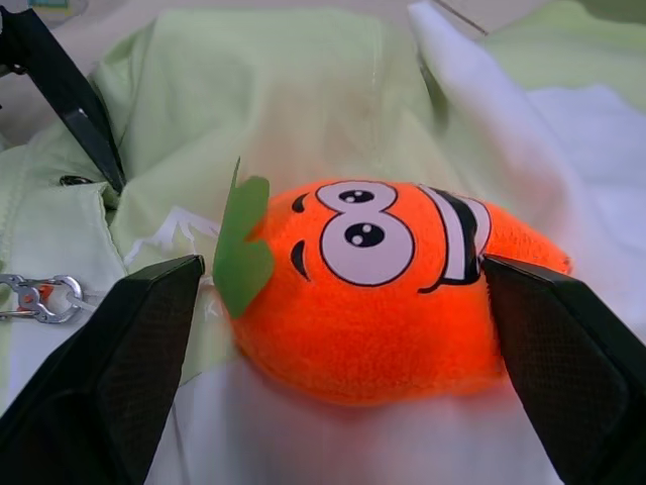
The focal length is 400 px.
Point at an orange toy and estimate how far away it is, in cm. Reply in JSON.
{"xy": [370, 313], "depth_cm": 8.7}
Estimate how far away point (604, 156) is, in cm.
13.5
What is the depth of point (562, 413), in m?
0.070
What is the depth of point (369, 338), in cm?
8.6
